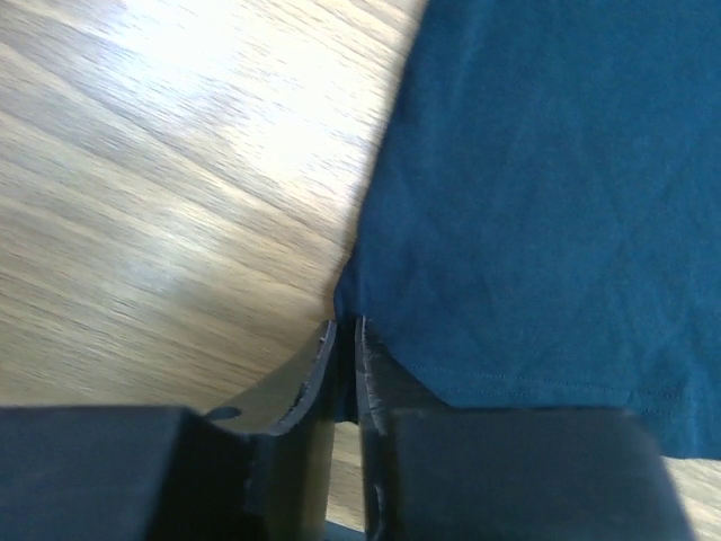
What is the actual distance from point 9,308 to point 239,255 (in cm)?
7.1

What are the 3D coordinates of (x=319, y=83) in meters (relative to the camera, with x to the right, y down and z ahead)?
(-0.014, -0.060, 0.140)

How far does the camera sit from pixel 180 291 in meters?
0.143

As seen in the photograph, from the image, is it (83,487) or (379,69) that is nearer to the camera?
(83,487)

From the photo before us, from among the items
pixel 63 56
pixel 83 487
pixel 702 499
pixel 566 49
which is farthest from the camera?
pixel 702 499

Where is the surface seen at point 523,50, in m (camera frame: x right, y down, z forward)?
(0.054, -0.075, 0.148)

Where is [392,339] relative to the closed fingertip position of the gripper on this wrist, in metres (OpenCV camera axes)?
(0.016, 0.004, 0.006)

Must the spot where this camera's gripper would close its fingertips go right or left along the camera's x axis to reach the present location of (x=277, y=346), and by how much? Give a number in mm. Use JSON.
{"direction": "left", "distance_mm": 24}

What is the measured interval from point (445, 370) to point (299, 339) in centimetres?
5.4

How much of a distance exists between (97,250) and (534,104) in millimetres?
151

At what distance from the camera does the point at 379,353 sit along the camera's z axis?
4.35 inches

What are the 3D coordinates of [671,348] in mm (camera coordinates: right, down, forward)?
(124, 30, 177)

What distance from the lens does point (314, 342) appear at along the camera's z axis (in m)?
0.120

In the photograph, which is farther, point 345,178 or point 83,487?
point 345,178

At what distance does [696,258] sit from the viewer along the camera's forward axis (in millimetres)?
173

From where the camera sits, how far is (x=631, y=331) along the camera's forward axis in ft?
0.564

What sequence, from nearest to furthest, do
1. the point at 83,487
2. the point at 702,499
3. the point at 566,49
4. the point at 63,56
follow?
the point at 83,487 → the point at 63,56 → the point at 566,49 → the point at 702,499

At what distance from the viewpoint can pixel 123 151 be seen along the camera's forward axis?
133mm

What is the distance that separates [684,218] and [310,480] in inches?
6.78

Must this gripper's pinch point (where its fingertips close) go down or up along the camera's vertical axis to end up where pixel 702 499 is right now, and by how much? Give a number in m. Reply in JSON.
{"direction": "down", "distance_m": 0.081}

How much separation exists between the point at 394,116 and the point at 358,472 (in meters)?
0.127

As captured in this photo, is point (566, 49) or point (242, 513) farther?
point (566, 49)

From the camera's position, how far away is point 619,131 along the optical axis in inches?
6.25

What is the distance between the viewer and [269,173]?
0.466 ft

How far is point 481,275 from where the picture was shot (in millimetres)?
158

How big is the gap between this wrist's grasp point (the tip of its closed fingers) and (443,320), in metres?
0.035

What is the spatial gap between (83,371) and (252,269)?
0.205 ft
